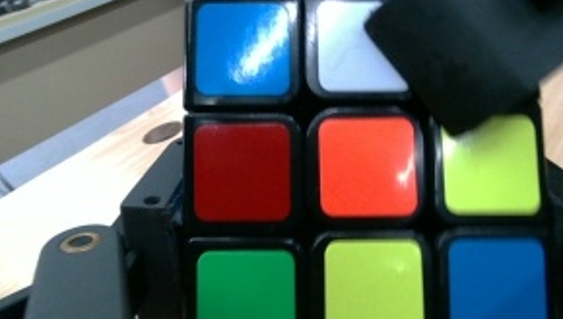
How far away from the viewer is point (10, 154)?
1.436m

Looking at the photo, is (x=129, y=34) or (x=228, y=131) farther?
(x=129, y=34)

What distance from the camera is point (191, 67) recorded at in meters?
0.073

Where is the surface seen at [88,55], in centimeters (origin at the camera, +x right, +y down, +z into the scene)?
(-70.8, -38.2, 156.6)

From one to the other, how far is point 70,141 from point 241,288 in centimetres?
168.6

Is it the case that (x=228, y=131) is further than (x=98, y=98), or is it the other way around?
(x=98, y=98)

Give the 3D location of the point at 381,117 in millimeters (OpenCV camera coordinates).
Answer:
(16, -7, 69)

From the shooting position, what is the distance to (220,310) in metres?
0.072

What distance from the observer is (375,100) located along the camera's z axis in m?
0.069

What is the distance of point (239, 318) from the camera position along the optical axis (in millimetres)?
72

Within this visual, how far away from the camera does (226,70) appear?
0.234ft

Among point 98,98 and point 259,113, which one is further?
point 98,98

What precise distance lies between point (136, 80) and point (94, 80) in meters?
0.172

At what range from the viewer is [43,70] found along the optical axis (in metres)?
1.466

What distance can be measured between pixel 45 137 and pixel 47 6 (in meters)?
0.442

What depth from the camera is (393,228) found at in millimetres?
69
